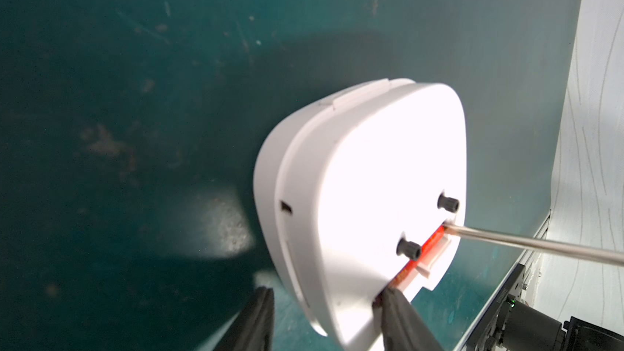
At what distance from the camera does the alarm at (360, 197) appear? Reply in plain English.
The photo places the alarm at a depth of 7.2 cm.
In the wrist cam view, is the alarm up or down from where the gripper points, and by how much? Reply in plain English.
Relative to where the jaws point in the wrist view, the alarm is 4.7 cm up.
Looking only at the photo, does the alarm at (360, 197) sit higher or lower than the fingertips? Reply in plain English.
In the photo, the alarm at (360, 197) appears higher than the fingertips.
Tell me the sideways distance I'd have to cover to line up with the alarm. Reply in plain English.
Taken left-right from the claw, the alarm is located 0.9 cm right.
